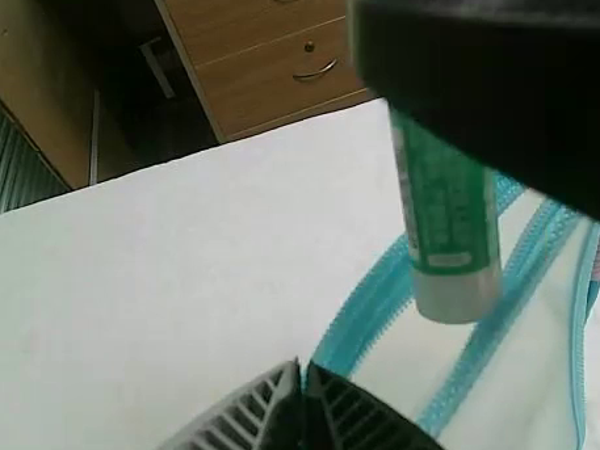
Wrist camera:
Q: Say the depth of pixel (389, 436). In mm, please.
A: Looks like 103 millimeters.
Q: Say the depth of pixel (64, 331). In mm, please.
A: Looks like 539 millimeters.
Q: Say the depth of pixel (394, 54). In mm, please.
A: Looks like 91 millimeters.
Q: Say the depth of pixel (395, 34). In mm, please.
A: Looks like 90 millimeters.
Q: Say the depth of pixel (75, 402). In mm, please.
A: Looks like 481 millimeters.
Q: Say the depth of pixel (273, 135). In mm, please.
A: Looks like 654 millimeters.
